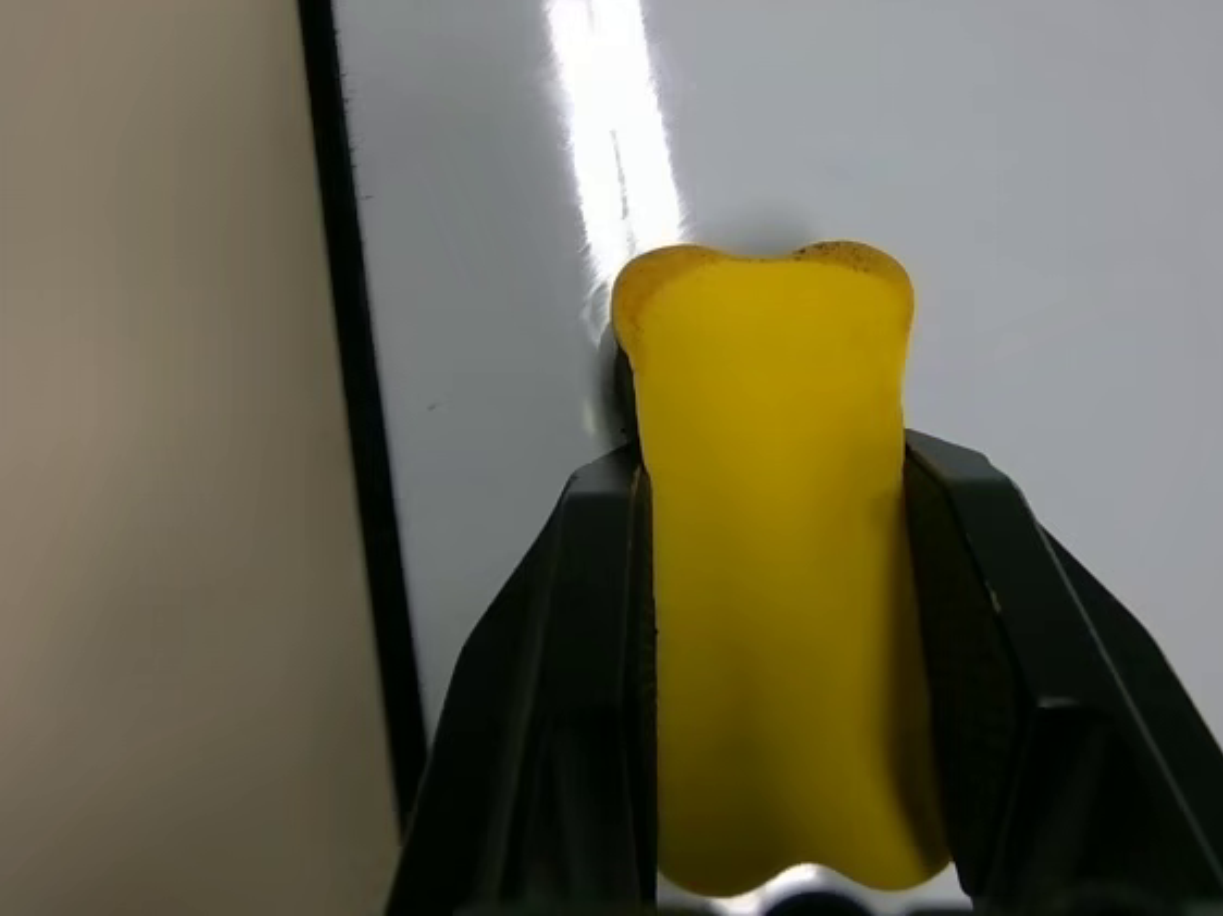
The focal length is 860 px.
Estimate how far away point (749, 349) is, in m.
0.09
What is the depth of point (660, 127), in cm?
12.9
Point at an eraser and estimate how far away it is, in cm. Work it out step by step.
Position in the image: (767, 373)
Opposite edges: (759, 258), (799, 862)
Span in pixels = √((799 − 759)² + (862 − 258)²) = 605 px
Physical span ≈ 6.0 cm
Depth = focal length × physical span / span in pixels = 860 × 6.0 / 605 = 8.5 cm
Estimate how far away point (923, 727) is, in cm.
8.1
